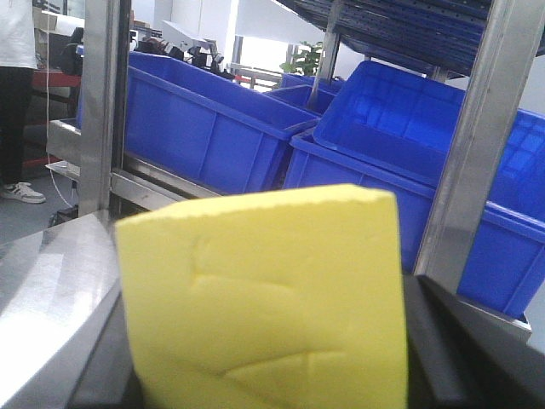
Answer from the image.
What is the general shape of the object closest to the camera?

Roughly a rectangular block

The spot at pixel 12,273 or the spot at pixel 315,203, which one's closer?

The spot at pixel 315,203

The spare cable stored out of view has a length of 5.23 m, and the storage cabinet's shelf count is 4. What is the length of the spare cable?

The spare cable is 5.23 m long.

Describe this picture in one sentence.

A blurry yellow and green object is close to the camera above a shiny metal surface, with blue plastic bins on a metal-framed rack behind it and part of a person at the left edge.

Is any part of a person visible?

Yes, part of a person can be seen at the left edge.

what is distance of the yellow foam block at 264,282 to the camera
Roughly is fine.

76 mm

If I'm looking through this camera, how far away is the spot at pixel 106,366? Roughly is fine.

79 mm

